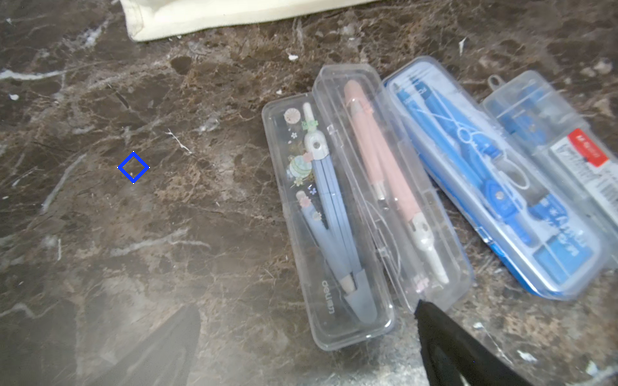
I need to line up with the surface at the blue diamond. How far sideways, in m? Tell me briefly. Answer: Best guess: 0.117m left.
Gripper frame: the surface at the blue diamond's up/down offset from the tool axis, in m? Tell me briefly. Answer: The surface at the blue diamond is 0.037m up.
